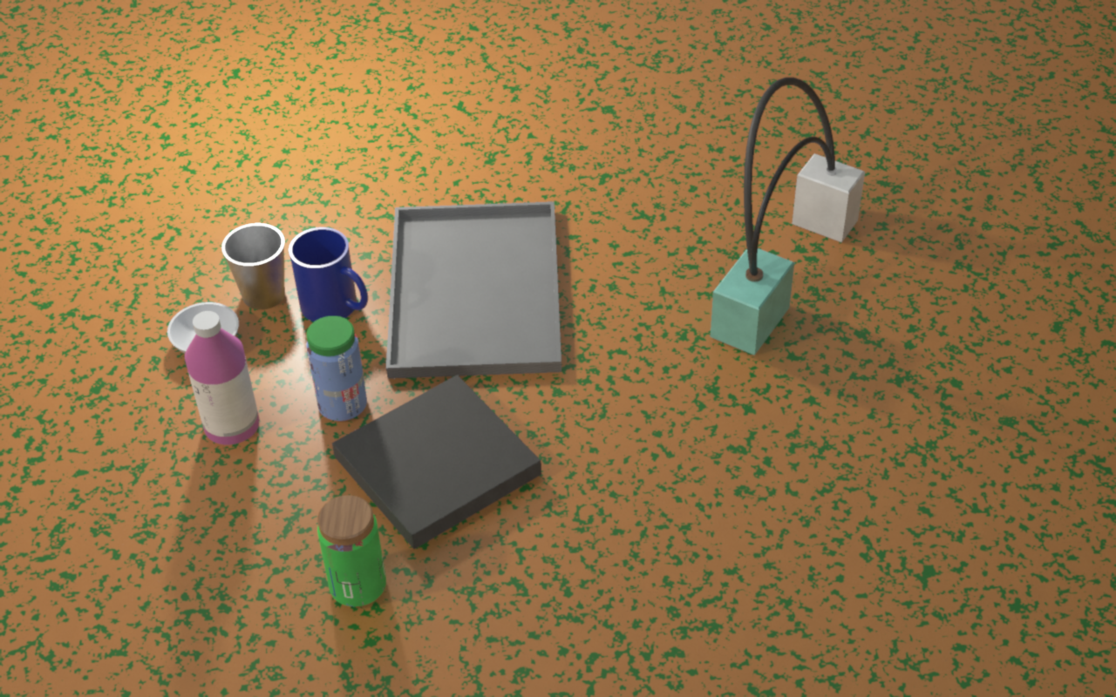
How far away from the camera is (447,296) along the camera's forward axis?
2136 millimetres

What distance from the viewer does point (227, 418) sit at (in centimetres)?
193.8

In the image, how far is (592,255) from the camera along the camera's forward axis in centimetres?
218.9

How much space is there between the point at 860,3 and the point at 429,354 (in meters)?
0.989

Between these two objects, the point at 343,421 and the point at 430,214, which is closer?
the point at 343,421

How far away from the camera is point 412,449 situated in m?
1.925

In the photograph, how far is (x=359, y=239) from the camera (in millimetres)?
2222

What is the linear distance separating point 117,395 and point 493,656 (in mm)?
616

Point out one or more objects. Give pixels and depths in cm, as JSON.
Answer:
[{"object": "mug", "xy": [325, 274], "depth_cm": 205.0}, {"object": "cup", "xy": [257, 264], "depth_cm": 205.8}]

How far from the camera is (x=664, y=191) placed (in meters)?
2.277

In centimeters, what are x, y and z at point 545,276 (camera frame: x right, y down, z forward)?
(-1.7, -9.5, 215.8)

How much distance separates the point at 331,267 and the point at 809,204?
640 millimetres

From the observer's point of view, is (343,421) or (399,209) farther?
(399,209)

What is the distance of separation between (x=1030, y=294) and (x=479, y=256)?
2.369 ft

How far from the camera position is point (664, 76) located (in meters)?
2.460

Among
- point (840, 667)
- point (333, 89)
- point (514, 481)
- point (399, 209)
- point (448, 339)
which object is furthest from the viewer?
point (333, 89)

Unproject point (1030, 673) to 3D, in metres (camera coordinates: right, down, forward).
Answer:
(0.500, 0.343, 1.727)

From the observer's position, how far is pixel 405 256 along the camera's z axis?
86.26 inches
